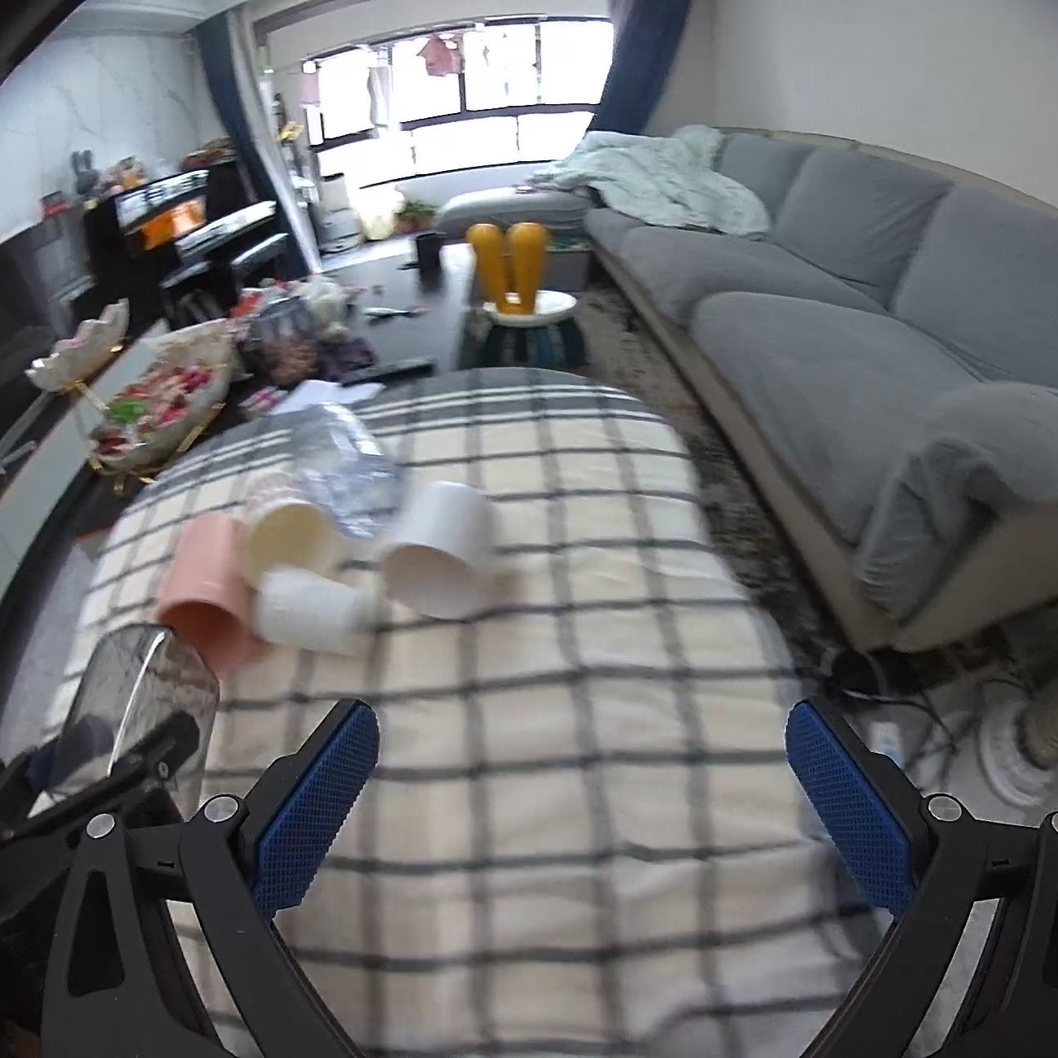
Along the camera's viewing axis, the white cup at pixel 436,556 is 26.3 cm out.
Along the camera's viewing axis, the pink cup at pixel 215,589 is 24.1 cm out.
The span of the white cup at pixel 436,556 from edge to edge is 6.4 cm.
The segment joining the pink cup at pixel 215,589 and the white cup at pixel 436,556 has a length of 14.3 cm.
